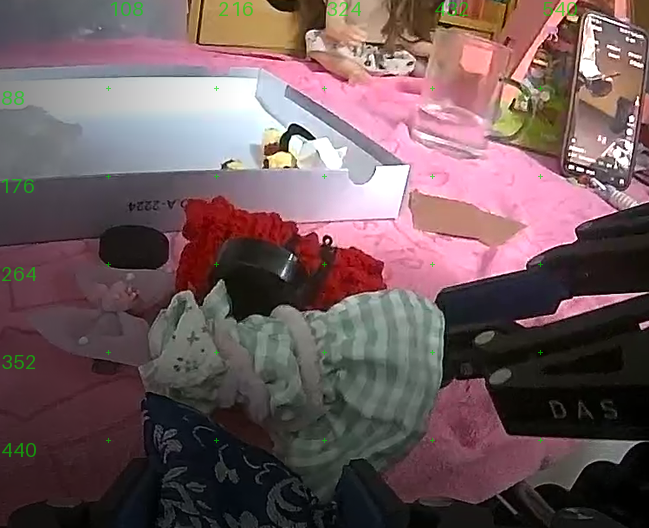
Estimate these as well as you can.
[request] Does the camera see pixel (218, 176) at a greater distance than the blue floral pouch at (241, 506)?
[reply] Yes.
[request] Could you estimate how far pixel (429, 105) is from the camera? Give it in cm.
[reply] 57.5
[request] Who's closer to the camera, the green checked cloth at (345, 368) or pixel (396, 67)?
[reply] green checked cloth at (345, 368)
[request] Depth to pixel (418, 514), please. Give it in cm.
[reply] 9.7
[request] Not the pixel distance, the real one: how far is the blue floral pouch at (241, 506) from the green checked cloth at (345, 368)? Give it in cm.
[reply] 6.8
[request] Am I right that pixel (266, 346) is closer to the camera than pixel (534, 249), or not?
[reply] Yes.
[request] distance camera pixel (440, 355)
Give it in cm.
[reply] 19.8
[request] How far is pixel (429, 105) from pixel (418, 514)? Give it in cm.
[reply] 51.8
